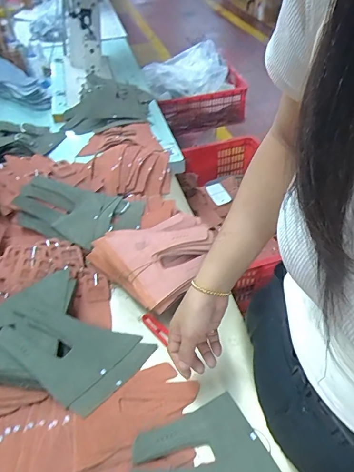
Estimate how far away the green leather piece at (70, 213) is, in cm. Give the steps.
Endpoints: (14, 197), (139, 228)
Physical size: about 27.5 cm
Size in the image = sqrt((139 - 14)^2 + (228 - 197)^2) = 129 px
Focal length: about 360 px
Distance from the camera = focal length * physical size / size in the image = 360 * 27.5 / 129 = 76.7 cm
